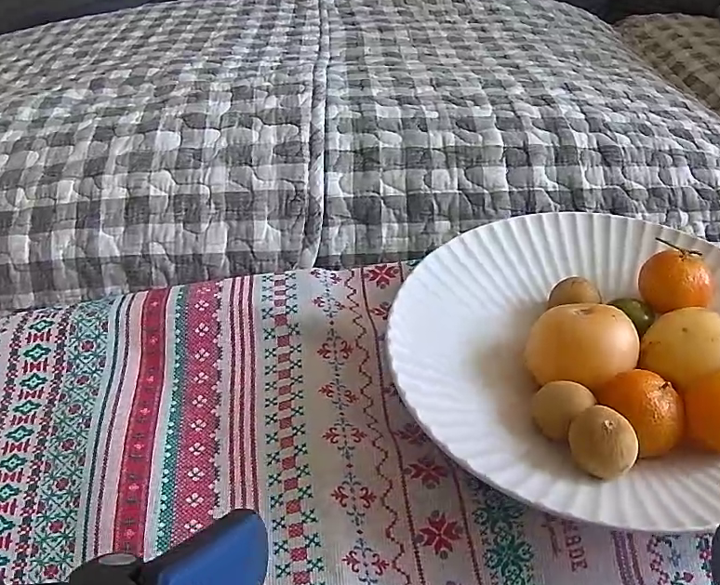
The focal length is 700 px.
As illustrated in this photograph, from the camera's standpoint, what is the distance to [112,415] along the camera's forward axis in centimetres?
31.1

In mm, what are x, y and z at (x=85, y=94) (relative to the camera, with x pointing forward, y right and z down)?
(492, -216, -153)

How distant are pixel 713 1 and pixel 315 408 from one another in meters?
0.790

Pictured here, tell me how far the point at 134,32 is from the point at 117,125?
29.3cm

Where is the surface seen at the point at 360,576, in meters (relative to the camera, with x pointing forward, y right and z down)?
(0.240, -0.002, 0.103)

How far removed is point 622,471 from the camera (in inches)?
9.61

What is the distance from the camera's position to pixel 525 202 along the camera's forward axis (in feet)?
1.315

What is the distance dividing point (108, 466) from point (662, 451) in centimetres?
23.7

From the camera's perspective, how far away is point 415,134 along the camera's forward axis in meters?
0.425

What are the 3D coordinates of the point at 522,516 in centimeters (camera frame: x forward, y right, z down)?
(25.1, 6.1, 8.6)

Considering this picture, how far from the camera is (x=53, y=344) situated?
35.0 cm

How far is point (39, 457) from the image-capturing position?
0.970 feet

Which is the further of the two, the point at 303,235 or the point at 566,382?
the point at 303,235

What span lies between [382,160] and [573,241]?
12.4cm

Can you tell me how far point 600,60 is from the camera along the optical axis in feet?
1.958

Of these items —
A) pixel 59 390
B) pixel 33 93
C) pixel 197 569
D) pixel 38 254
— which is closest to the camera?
pixel 197 569

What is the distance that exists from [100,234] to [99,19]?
0.479 m

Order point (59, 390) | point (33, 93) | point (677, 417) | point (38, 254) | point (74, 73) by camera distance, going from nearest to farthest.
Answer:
point (677, 417)
point (59, 390)
point (38, 254)
point (33, 93)
point (74, 73)

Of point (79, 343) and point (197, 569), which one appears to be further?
point (79, 343)

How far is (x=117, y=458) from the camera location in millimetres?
288

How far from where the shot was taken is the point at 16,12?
76.6 centimetres

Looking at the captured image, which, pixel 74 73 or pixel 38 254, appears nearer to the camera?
pixel 38 254

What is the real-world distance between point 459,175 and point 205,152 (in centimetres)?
15.3
